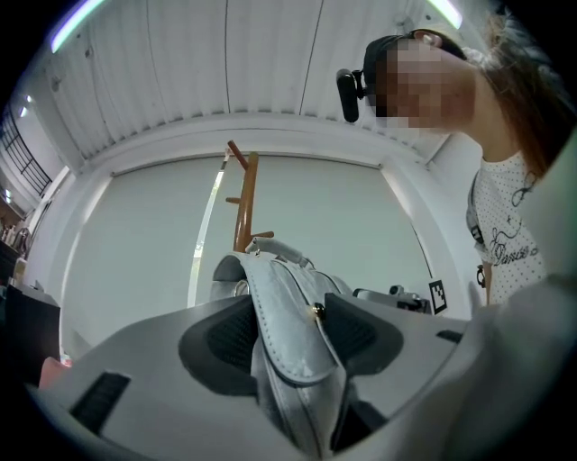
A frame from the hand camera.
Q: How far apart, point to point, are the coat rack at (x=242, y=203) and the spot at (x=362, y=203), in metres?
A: 1.074 m
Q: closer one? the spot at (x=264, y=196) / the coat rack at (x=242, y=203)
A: the coat rack at (x=242, y=203)
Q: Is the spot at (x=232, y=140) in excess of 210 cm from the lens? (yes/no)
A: no
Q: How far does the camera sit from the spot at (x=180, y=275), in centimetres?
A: 59.8 cm
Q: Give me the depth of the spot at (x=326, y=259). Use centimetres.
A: 77.1 cm
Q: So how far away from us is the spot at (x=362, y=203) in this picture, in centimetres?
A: 106.6 cm
